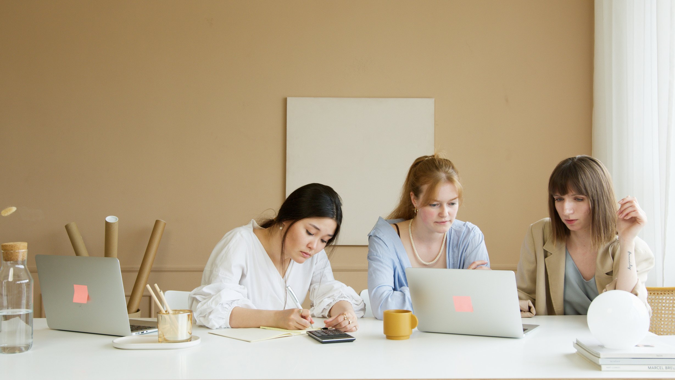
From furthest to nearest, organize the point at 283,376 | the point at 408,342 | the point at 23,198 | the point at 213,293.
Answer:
the point at 23,198, the point at 213,293, the point at 408,342, the point at 283,376

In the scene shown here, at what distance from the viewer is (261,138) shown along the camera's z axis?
10.6ft

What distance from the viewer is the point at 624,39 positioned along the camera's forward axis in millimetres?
2777

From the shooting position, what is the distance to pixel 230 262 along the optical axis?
1.73 meters

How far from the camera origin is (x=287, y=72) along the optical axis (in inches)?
127

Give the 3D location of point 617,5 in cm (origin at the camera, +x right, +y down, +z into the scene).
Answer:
(166, -109, 288)

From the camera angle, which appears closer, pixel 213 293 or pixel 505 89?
pixel 213 293

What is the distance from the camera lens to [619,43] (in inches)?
112

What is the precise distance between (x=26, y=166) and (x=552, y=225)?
125 inches

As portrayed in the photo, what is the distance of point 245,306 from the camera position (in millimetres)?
1621

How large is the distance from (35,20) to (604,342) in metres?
3.66

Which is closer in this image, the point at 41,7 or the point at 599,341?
the point at 599,341

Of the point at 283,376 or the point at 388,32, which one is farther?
the point at 388,32

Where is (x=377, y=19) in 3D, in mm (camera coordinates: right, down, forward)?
(268, -1145, 3256)

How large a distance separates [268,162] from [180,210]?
66 cm

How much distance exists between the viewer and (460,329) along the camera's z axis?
4.61ft

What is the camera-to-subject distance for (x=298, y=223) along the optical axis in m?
1.77

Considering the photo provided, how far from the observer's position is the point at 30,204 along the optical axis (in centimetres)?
318

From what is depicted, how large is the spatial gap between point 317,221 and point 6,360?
3.19 ft

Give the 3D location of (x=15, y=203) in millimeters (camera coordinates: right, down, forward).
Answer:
(-2110, 88, 3186)

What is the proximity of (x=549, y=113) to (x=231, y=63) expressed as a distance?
2144 mm

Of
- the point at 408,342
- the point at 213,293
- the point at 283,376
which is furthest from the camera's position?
the point at 213,293

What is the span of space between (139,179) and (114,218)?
1.03ft
